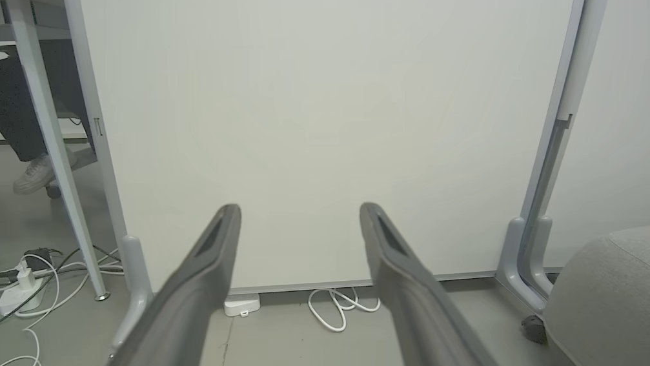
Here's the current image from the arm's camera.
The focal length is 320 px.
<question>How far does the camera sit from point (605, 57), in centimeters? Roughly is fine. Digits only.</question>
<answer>70</answer>
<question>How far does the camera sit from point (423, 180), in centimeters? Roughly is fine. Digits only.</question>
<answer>75</answer>
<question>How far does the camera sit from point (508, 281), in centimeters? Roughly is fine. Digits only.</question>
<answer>84</answer>
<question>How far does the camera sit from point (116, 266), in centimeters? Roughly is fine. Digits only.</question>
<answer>96</answer>
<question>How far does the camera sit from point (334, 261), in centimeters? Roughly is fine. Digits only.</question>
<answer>79</answer>
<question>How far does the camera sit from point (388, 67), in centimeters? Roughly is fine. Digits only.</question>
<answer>65</answer>
